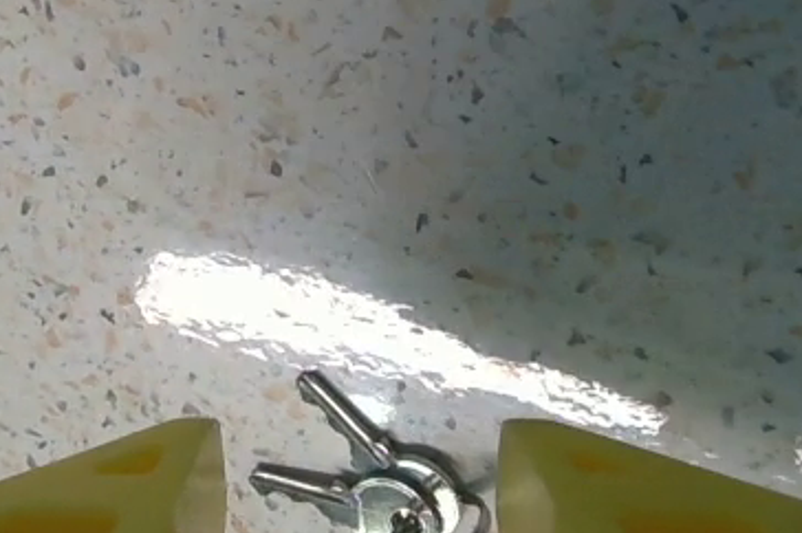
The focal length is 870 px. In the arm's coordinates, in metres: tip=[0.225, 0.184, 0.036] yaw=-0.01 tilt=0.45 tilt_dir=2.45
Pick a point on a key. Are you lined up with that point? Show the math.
Key: at (349, 490)
Going straight down, the gripper lands at: (431, 355)
Error right in the image ≈ -0.012 m
Error up in the image ≈ -0.024 m
Image right, in the arm's axes = (cos(yaw), sin(yaw)) = (cos(-0.01), sin(-0.01)) = (1.000, -0.010)
Image up, in the arm's axes = (-sin(yaw), cos(yaw)) = (0.010, 1.000)
Move = error right * image right + error up * image up = -0.012 * (1.000, -0.010) + (-0.024) * (0.010, 1.000) = (-0.012, -0.024) m
Target = tip + move = (0.225, 0.184) + (-0.012, -0.024) = (0.213, 0.160) m
Length of the move = sqrt((-0.012)^2 + (-0.024)^2) = 0.027 m
Lined up (within 0.02 m)? 0.027 >= 0.02, so no
